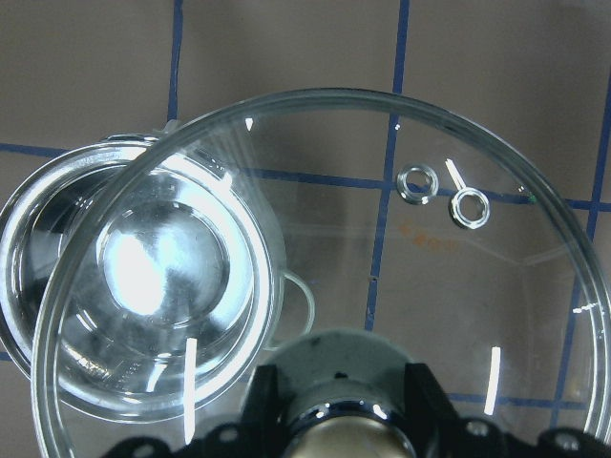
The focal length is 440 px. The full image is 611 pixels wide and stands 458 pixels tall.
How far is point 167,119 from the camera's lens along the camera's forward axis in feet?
1.60

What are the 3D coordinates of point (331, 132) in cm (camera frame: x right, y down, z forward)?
(2.7, -10.7, 49.0)

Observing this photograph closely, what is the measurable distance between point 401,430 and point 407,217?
1.269 ft

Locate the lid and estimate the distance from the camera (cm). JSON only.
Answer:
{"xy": [383, 239], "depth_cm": 50.3}

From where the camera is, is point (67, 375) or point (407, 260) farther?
point (407, 260)

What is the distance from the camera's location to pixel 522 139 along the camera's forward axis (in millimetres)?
490

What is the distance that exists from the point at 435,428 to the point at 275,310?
271 millimetres

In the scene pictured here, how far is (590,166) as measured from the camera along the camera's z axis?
1.618ft

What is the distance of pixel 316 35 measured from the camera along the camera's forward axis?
0.48m

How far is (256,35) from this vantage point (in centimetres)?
47.7

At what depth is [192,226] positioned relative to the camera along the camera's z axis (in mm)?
416

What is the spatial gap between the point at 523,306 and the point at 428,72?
0.940 ft

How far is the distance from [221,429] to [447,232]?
17.04 inches

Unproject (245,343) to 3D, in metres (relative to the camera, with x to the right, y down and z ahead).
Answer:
(-0.053, 0.098, 0.383)

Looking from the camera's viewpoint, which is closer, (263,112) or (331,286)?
(263,112)

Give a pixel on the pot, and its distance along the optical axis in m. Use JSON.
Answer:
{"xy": [43, 191], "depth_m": 0.365}

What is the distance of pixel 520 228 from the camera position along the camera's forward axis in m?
0.50

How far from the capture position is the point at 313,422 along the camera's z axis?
127mm

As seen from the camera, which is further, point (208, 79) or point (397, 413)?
point (208, 79)
